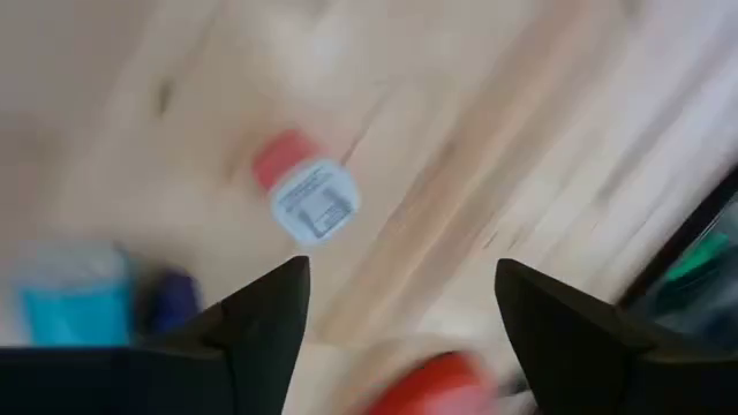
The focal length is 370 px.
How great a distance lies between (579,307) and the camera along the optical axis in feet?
0.243

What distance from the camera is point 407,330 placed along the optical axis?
267mm

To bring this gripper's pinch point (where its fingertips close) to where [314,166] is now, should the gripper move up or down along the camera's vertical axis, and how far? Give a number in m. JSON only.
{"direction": "up", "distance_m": 0.033}

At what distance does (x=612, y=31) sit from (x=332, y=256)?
205 millimetres

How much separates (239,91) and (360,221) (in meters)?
0.087

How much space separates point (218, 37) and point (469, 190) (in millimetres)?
155

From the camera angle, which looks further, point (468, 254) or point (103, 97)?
point (468, 254)

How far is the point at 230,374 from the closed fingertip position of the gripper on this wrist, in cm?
6.0

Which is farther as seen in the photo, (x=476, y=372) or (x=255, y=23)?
(x=476, y=372)

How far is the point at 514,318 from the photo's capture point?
0.095 m

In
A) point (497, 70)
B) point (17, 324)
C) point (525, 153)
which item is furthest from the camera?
point (525, 153)

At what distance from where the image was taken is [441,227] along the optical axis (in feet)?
0.746

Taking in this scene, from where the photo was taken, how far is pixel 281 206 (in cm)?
12.5

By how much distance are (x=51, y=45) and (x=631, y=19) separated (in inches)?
10.81

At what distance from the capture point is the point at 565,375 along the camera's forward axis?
0.247 feet

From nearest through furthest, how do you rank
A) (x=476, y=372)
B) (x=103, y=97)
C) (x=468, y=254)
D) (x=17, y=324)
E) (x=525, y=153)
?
(x=103, y=97) < (x=17, y=324) < (x=525, y=153) < (x=468, y=254) < (x=476, y=372)

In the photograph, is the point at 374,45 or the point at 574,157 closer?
the point at 374,45

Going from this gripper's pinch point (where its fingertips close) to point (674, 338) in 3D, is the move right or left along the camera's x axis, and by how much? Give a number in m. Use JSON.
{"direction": "right", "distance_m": 0.041}

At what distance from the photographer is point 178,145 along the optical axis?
13.3cm

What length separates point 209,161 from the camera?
14.1 centimetres

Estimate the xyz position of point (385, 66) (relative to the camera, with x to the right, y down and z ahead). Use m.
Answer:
(0.007, -0.060, 0.157)

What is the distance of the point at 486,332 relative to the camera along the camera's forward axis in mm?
331

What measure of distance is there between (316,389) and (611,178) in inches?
10.92

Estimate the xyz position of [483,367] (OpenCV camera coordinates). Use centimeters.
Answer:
(11.2, 15.5, 36.8)

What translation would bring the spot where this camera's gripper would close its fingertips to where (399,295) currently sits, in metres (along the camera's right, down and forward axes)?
(0.008, 0.036, 0.132)

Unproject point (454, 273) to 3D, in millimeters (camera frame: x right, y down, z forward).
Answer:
(59, 44, 259)

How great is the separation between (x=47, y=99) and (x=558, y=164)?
26.6 centimetres
